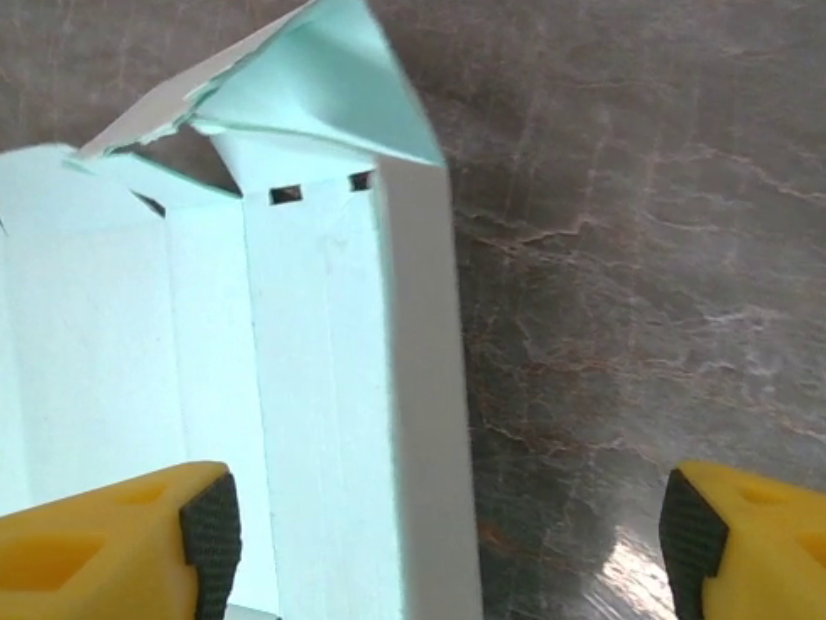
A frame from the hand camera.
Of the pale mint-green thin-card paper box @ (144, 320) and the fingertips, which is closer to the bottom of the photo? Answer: the fingertips
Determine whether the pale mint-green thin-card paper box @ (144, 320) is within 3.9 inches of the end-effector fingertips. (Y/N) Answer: N
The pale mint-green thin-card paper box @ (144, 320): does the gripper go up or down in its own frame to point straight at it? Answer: down
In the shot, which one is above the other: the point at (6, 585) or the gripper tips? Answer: the gripper tips
